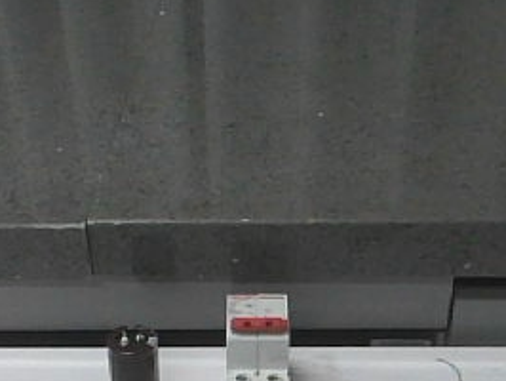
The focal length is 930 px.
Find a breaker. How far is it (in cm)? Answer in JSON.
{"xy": [257, 317], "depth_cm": 52.3}
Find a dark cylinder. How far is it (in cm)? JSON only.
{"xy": [130, 345], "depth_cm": 54.2}
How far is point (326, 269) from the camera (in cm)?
57.3
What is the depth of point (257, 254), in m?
0.571
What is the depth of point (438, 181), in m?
0.588
